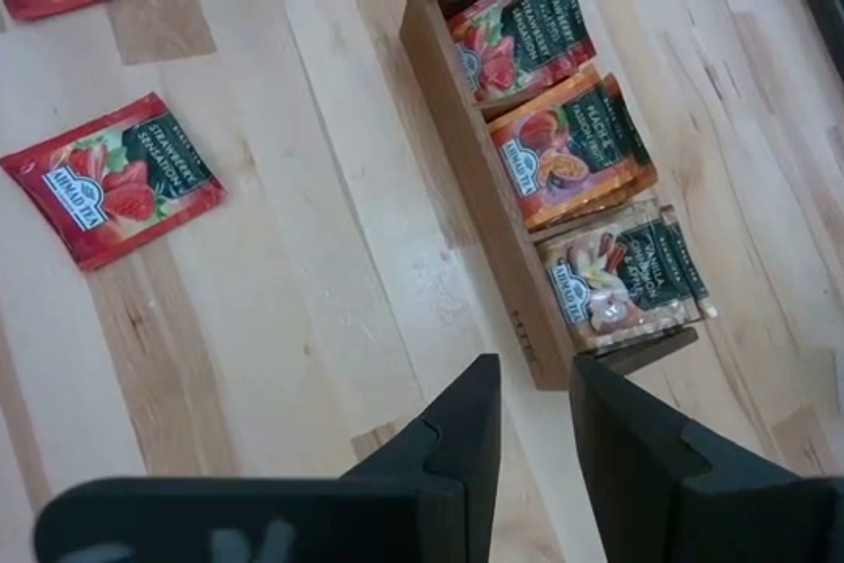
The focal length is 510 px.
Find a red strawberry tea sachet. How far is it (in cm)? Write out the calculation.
Pixel: (116, 179)
Edge pixels: (85, 126), (145, 241)
Apparent size = sqrt((145 - 85)**2 + (241 - 126)**2) = 130 px
True size ~ 6.4 cm
Distance from the camera = focal length * true size / apparent size = 510 * 6.4 / 130 = 25.1 cm
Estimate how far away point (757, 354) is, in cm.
36.3
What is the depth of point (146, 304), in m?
0.247
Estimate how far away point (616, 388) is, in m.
0.088
